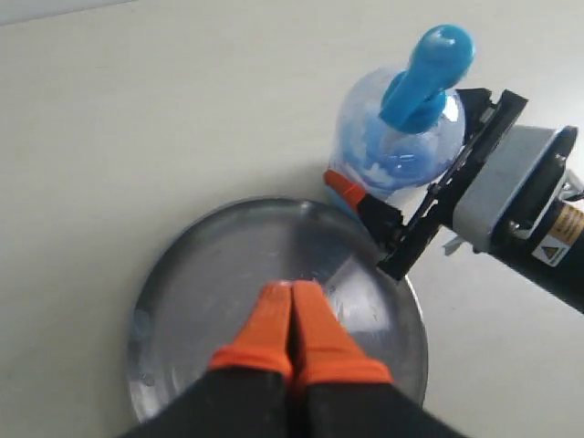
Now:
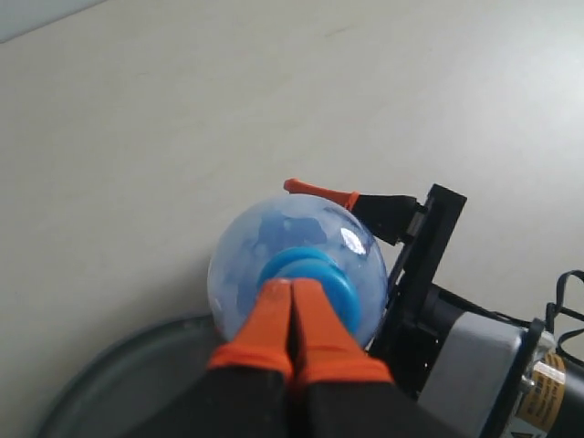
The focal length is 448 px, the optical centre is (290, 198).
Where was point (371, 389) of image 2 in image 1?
on the gripper
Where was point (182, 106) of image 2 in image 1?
[305, 65]
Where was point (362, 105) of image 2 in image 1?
hidden
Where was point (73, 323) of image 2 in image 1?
[205, 186]
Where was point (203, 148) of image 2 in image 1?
[316, 96]
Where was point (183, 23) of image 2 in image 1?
[315, 13]
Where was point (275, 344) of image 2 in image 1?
on the gripper
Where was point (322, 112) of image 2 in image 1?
hidden
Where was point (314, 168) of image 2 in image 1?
hidden
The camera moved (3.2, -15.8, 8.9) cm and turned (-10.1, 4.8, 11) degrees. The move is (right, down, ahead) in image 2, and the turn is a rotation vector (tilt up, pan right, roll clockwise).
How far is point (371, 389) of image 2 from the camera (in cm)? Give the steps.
In image 1: it moves with the camera, so can't triangulate
Depth ~ 7.2 cm
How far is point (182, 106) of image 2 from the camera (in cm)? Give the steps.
In image 1: (305, 65)
Lens distortion: small
Without the rotation = (305, 65) rotated by (10.1, -4.8, -11) degrees = (232, -24)
Disparity in y = -24 - 106 = -130 px
Pixels from centre = -24 - 198 = -222 px
Depth = (focal length * move down - pixels from centre * move ahead) / disparity = (448 * (-15.8) - (-222) * 8.9) / (-130) = (-7078.4 - (-1975.8)) / (-130) = -5102.6 / (-130) = 39.3 cm
